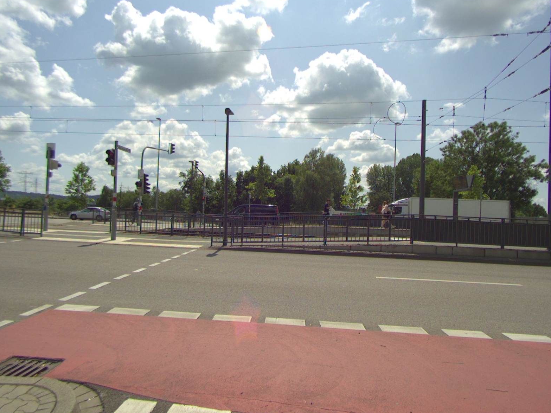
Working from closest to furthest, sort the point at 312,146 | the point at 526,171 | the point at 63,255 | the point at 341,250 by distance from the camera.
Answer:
the point at 63,255 < the point at 341,250 < the point at 526,171 < the point at 312,146

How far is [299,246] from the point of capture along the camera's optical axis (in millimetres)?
11338

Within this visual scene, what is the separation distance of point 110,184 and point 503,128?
5564 cm

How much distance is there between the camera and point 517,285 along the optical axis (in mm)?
7191

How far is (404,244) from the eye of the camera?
37.6 feet

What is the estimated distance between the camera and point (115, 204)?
1236cm

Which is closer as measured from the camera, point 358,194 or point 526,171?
point 358,194

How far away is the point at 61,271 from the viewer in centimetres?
668

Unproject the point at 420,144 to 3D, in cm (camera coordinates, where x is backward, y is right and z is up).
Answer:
(-2362, 972, 398)

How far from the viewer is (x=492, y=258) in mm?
10884

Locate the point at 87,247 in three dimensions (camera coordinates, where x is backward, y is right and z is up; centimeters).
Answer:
(-1015, -563, -119)

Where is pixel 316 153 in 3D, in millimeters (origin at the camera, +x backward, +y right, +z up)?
(-69735, 8130, 10249)

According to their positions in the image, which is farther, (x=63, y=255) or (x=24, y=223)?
(x=24, y=223)

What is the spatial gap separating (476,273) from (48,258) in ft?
33.3

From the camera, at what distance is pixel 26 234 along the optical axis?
41.3 feet

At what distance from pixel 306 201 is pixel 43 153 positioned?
57.4 m

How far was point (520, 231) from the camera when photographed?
11.4 m

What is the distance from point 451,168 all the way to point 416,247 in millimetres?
47599

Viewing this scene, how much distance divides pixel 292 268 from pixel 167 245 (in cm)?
513

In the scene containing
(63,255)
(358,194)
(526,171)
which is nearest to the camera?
(63,255)

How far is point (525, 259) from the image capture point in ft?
35.7

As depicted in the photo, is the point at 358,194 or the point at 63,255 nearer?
the point at 63,255

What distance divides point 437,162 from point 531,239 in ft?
185
